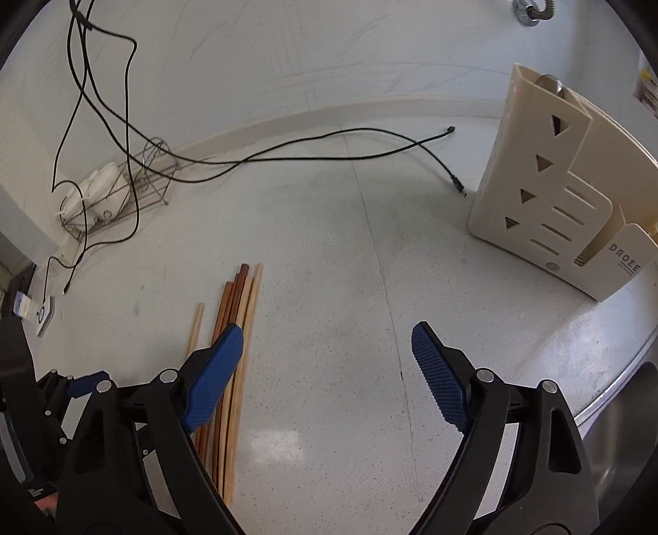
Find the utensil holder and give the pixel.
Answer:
[547, 197]

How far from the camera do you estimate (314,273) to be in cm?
24.0

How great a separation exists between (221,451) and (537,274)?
0.352m

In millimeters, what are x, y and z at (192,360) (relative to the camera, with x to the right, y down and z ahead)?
(-51, 38, 80)

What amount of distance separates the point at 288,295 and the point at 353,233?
9.0cm

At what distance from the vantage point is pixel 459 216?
24.9cm

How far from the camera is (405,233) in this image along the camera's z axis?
24.8 centimetres

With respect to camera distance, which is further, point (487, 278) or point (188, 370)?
point (487, 278)

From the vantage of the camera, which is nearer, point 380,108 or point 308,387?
point 308,387

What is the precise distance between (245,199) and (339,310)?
0.193 meters

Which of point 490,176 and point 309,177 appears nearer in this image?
point 490,176

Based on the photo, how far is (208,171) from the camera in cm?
36.4

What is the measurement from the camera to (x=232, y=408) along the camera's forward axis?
17.9 cm

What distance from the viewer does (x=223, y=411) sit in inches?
7.03

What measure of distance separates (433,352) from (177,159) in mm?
479

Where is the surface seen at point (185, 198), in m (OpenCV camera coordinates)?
(-0.219, -0.094, 0.340)

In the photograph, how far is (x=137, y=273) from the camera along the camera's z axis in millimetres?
280

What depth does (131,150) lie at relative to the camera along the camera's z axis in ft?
1.103
